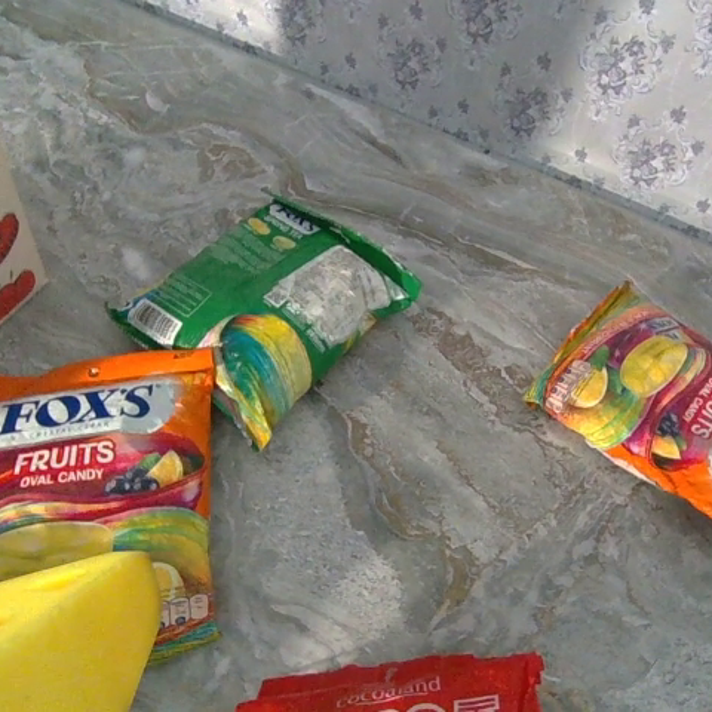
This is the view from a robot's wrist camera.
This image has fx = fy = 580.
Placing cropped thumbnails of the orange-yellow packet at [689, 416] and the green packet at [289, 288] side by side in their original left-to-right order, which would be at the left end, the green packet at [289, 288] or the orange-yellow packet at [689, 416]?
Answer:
the green packet
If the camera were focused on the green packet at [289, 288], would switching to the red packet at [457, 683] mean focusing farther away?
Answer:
no
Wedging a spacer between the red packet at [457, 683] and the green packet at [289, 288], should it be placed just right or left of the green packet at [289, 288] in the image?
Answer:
right
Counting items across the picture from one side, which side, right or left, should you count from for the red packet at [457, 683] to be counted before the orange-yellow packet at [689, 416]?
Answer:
left
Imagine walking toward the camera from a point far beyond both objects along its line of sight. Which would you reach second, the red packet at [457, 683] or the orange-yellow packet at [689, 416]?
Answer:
the red packet
